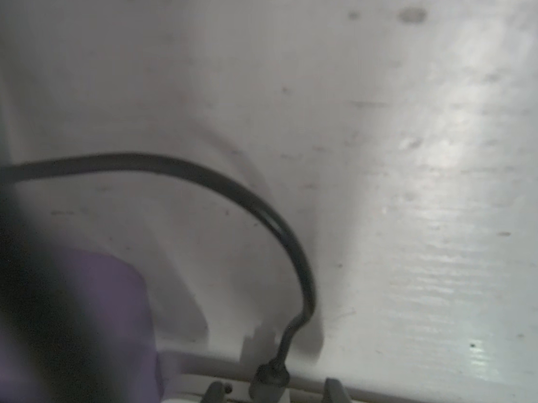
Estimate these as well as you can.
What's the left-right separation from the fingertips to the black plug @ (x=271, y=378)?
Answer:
7 millimeters right
